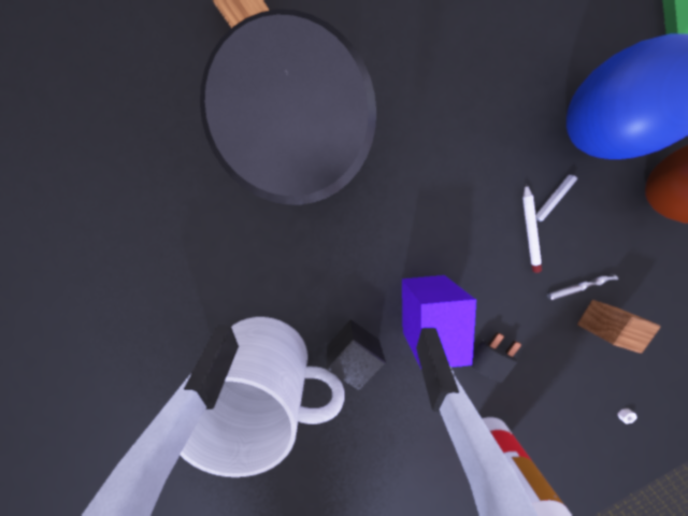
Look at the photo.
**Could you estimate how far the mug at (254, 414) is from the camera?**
24.0 centimetres

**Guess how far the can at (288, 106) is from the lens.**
10.1 centimetres

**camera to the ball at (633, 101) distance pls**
15.3 centimetres

